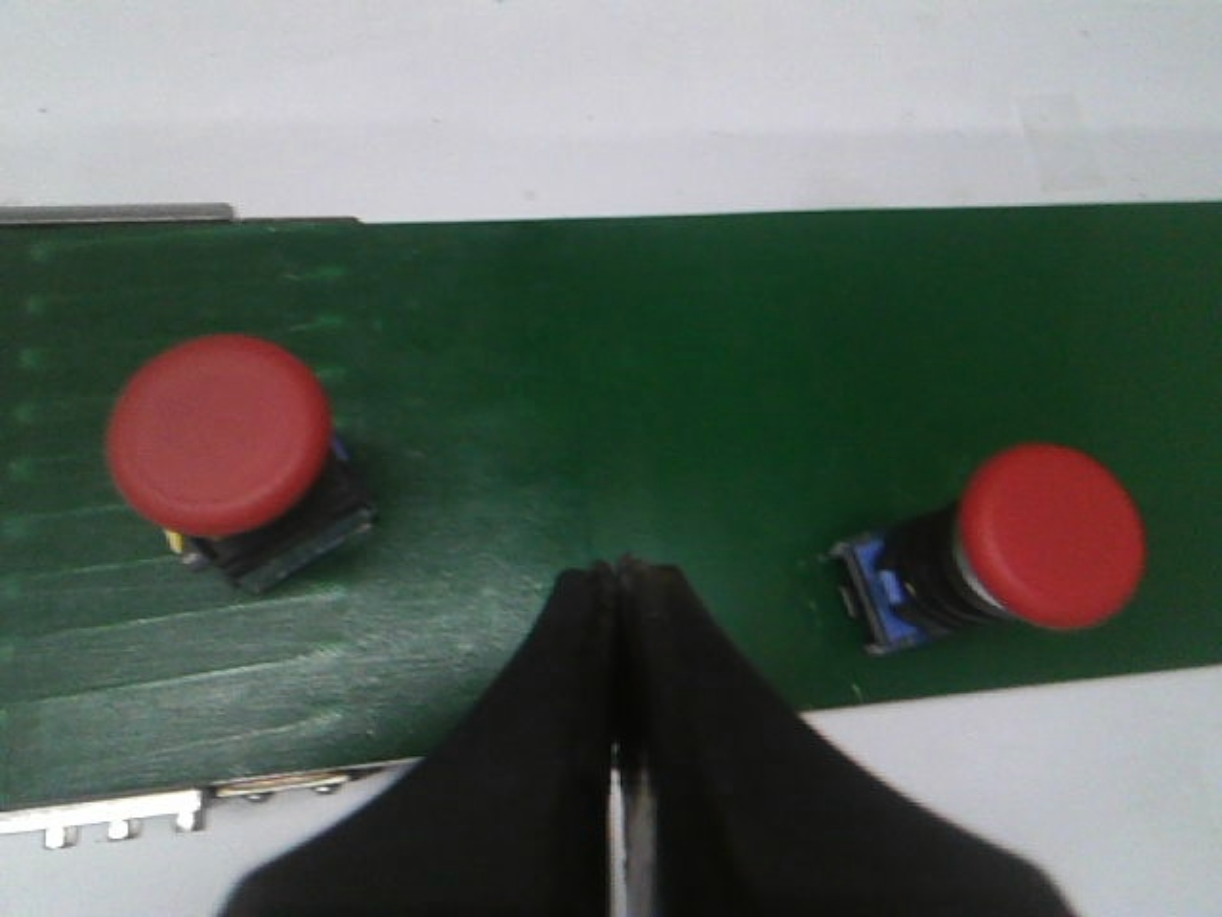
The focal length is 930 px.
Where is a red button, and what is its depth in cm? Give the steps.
Location: (218, 438)
Opposite edges: (219, 335), (219, 535)
Span in pixels = 535 - 335 = 200 px
Real span: about 3.8 cm
Distance from the camera = focal length * real span / span in pixels = 930 * 3.8 / 200 = 17.7 cm
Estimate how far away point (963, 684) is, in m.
0.250
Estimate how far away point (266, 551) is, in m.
0.207
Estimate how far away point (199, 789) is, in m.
0.217
